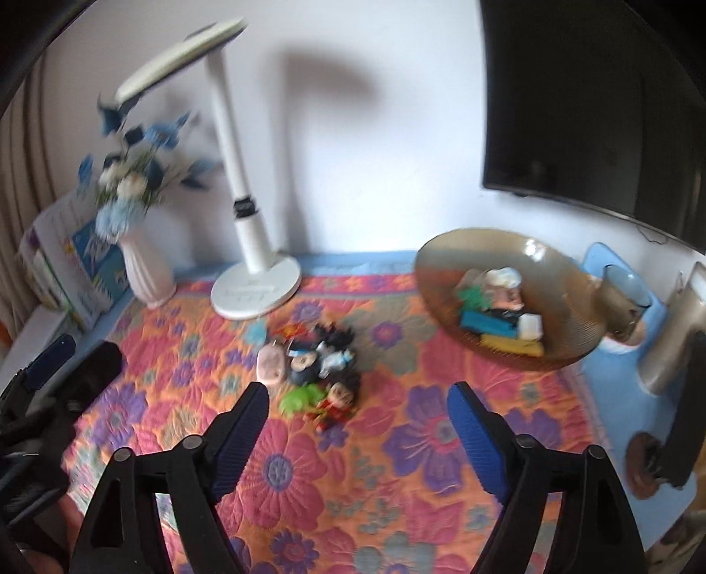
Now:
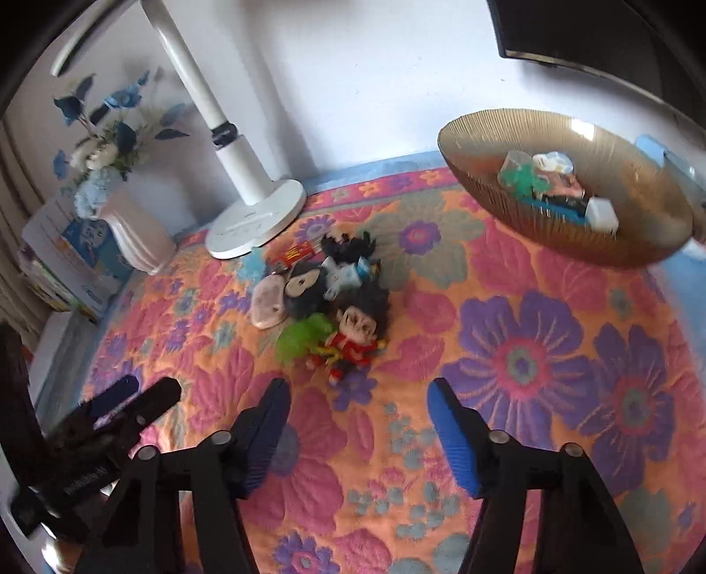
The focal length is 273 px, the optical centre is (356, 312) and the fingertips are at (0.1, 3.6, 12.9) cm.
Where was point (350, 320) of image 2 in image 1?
[336, 392]
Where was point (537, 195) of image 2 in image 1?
[481, 309]
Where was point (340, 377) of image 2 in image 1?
[324, 428]
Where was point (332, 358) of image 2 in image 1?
[321, 416]
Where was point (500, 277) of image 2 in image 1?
[440, 371]
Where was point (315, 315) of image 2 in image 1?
[311, 385]
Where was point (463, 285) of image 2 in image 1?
[412, 375]
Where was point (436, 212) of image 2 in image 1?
[402, 315]
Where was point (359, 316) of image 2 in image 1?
[343, 390]
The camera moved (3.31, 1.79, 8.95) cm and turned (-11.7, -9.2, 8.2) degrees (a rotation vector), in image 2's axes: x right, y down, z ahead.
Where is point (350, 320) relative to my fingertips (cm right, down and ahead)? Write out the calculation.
Same point in image 1: (336, 392)
Lens distortion: small
Corrected for the turn = (336, 392) rotated by (11.7, 9.2, -8.2) degrees = (387, 333)
Shift in x = 387 - 350 = 37 px
Pixels from centre = 387 - 356 = 31 px
Depth = (focal length · move right - pixels from centre · move ahead) / shift = (273 · 3.31 - 31 · 8.95) / 37 = (903.63 - 277.45) / 37 = 626.18 / 37 = 16.9 cm
Right of the camera = (x - centre x) · depth / focal length = (350 - 356) · 16.9 / 273 = -0.4 cm
Down from the camera = (y - centre y) · depth / focal length = (320 - 312) · 16.9 / 273 = 0.5 cm
Offset = (right, down, depth) - fingertips = (-0.4, 0.5, 16.9) - (0.1, 3.6, 12.9) = (-0.5, -3.1, 4.0) cm
If I closed now, would that point be between the fingertips? no
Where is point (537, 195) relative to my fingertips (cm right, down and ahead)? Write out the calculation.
Same point in image 1: (481, 309)
Lens distortion: too large to triangulate
Depth ≈ 19.9 cm
Right of the camera ≈ 17.2 cm
Down from the camera ≈ -11.1 cm
Offset = (right, down, depth) - fingertips = (17.2, -11.1, 19.9) - (0.1, 3.6, 12.9) = (17.1, -14.7, 7.0) cm
If I closed now, would that point be between the fingertips? no
